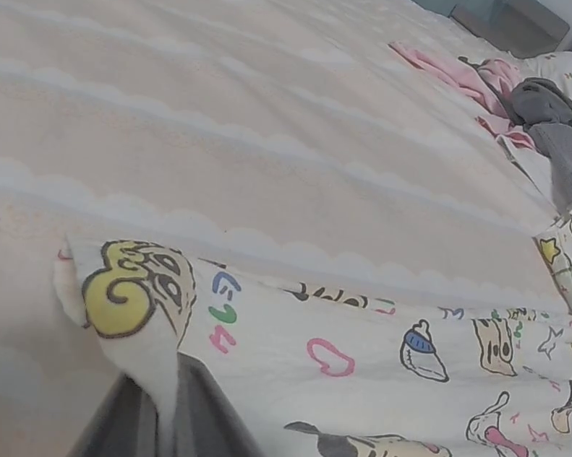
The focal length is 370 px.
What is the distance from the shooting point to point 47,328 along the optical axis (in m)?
0.105

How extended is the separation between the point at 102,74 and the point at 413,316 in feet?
0.701

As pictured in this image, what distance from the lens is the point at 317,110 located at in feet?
0.915

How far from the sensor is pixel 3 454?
79 millimetres

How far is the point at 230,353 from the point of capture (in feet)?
0.407

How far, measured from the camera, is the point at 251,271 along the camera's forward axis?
15.9 centimetres

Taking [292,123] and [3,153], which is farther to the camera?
[292,123]

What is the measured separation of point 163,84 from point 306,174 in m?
0.103

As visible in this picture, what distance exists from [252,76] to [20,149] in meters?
0.179

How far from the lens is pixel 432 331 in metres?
0.187

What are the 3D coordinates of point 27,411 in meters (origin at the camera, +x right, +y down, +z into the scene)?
(-0.070, 0.058, 0.089)

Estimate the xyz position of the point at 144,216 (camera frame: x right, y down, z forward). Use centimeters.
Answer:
(-5.9, -0.4, 15.0)

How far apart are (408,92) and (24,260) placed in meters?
0.411

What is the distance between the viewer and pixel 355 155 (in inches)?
10.39

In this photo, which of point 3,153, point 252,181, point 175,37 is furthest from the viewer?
point 175,37

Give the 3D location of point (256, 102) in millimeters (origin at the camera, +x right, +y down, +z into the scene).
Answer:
(-17, -84, 245)

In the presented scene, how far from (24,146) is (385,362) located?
0.181 metres

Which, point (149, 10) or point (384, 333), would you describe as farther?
point (149, 10)

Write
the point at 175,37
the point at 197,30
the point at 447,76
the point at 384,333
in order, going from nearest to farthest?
the point at 384,333, the point at 175,37, the point at 197,30, the point at 447,76

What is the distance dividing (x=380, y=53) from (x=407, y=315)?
37.5 centimetres

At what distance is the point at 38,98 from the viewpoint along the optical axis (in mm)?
155

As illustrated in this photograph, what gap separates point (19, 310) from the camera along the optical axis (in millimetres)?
102

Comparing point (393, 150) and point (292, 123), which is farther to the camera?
point (393, 150)
